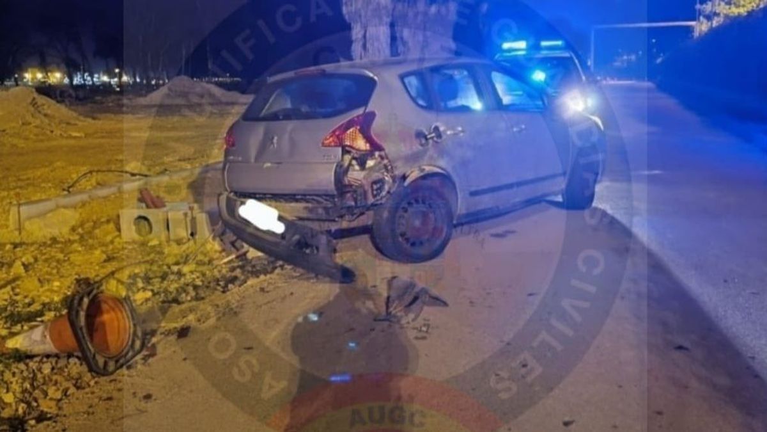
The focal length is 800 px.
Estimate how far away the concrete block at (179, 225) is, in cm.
773.0
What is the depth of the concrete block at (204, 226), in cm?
775.8
